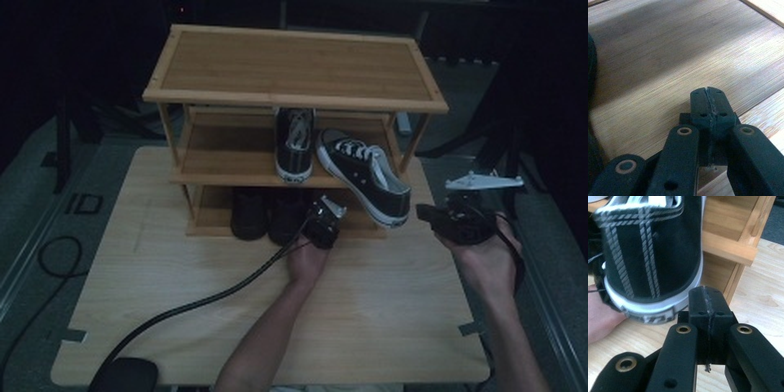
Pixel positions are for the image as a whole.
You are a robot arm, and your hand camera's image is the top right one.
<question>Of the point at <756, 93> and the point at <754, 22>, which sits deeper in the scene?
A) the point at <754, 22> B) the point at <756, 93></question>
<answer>A) the point at <754, 22></answer>
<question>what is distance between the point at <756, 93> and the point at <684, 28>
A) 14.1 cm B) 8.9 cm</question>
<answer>B) 8.9 cm</answer>
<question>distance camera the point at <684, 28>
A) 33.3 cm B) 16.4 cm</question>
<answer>B) 16.4 cm</answer>
